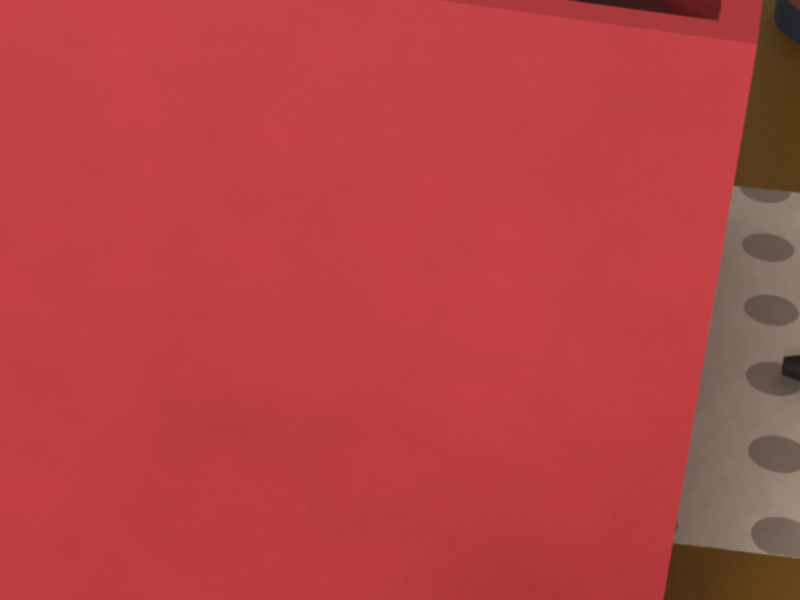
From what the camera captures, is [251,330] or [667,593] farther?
[667,593]

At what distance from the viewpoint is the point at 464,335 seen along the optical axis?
1.568 ft

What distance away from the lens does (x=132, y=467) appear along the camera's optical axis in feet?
1.697

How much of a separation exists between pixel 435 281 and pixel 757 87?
0.439m

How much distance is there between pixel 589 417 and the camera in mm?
484

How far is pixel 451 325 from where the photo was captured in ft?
1.566

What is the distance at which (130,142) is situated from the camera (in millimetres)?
467

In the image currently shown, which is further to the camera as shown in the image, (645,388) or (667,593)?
(667,593)

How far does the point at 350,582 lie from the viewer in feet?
1.720

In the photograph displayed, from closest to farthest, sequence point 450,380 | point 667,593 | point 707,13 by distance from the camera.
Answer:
point 450,380, point 667,593, point 707,13

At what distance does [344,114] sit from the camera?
1.486 ft

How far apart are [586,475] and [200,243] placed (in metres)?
0.102

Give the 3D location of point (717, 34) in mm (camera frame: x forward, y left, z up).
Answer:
(429, -63, 53)

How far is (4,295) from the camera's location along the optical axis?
496mm

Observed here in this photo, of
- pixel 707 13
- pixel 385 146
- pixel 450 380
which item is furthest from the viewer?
pixel 707 13

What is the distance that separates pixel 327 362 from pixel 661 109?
0.101m

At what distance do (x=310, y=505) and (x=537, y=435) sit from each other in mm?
60

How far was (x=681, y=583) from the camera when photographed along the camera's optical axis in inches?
24.62

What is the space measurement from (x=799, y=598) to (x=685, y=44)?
0.244 m

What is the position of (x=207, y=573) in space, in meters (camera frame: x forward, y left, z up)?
(0.531, 0.047, -0.067)

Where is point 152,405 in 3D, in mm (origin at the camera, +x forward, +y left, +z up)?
(506, 58, -25)

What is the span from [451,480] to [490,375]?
32 mm
